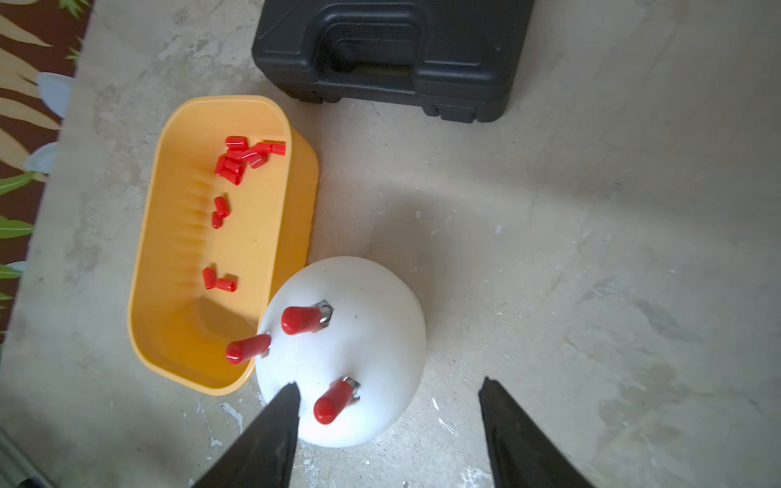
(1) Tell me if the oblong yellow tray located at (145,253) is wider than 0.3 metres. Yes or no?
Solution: No.
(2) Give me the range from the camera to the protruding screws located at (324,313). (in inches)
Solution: 6.0 inches.
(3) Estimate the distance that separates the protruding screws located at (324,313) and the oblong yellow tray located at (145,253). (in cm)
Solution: 24.4 centimetres.
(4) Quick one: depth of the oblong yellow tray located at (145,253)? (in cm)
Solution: 27.5 centimetres.
